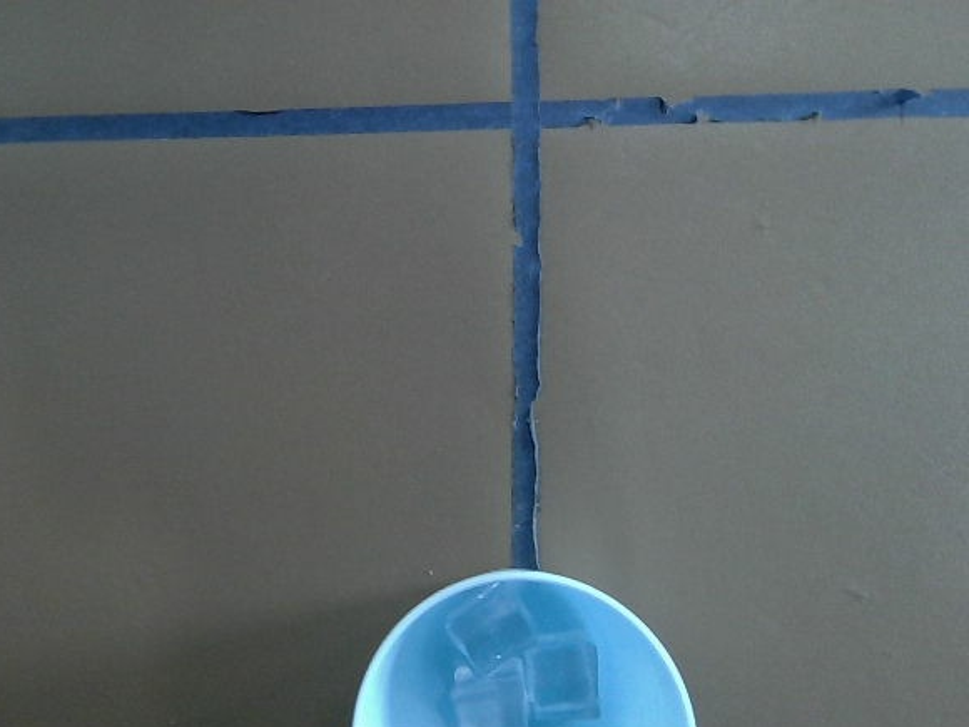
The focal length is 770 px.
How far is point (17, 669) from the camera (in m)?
0.268
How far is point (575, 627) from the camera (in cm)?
24.2
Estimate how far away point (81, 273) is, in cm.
27.9
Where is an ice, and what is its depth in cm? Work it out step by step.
Location: (488, 702)
Edges: (453, 712), (527, 702)
Apparent size = √((527 - 453)² + (712 - 702)²) = 75 px
True size ≈ 2.4 cm
Distance = focal length × true size / apparent size = 770 × 2.4 / 75 = 24.6 cm
